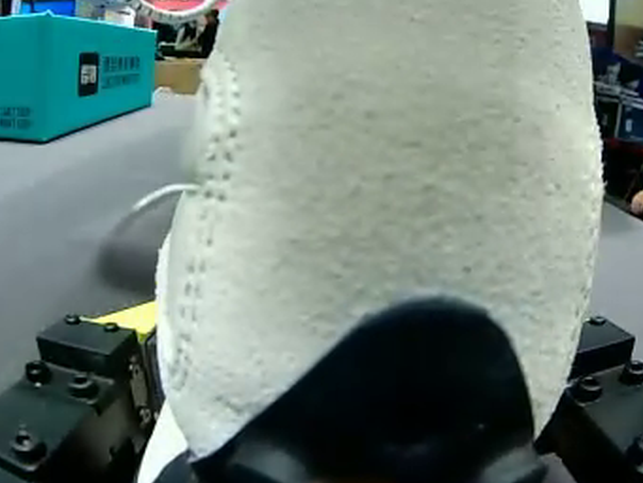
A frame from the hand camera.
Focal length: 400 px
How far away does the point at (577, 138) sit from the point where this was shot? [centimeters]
The camera is 5.5 cm from the point at (577, 138).
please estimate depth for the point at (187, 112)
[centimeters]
Depth: 62.9 cm.
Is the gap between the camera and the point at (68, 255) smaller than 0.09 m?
no
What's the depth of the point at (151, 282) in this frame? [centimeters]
17.2 cm, roughly.
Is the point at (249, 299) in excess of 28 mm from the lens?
yes
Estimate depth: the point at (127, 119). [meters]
0.522 m from the camera.
